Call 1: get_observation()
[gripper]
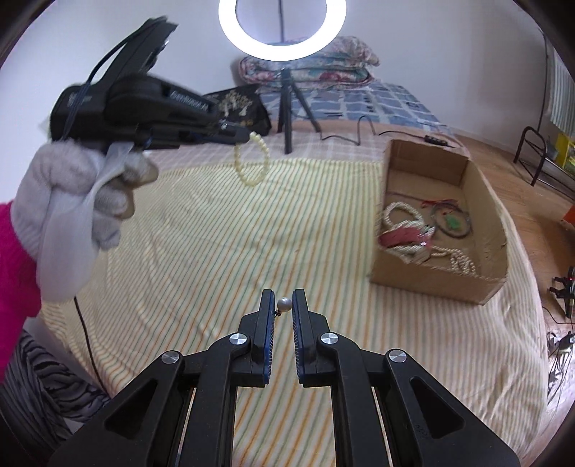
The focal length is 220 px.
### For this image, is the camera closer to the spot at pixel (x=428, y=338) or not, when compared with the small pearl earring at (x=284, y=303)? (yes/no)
No

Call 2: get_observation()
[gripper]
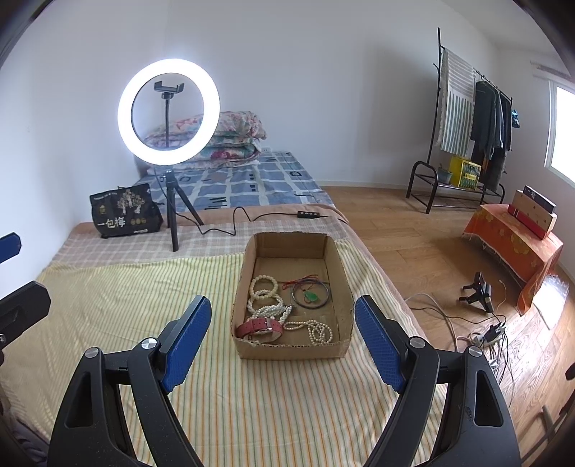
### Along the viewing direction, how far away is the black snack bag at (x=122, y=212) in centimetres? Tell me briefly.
It's roughly 53.0 cm from the lens.

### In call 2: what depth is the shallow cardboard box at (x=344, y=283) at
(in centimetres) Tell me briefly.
About 35.7 cm from the camera.

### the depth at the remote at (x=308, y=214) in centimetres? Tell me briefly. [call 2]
Looks like 67.4 cm.

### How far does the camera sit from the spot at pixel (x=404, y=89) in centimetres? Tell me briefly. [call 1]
It's roughly 100.0 cm from the lens.

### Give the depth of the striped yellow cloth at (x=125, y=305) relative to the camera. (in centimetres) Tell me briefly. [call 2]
About 34.9 cm.

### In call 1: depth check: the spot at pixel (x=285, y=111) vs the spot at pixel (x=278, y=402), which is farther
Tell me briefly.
Probably the spot at pixel (x=285, y=111).

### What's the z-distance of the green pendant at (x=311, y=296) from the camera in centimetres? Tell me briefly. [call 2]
Estimated at 39.4 cm.

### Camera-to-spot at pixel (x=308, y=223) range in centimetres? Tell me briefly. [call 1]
I'd say 30.5 cm.

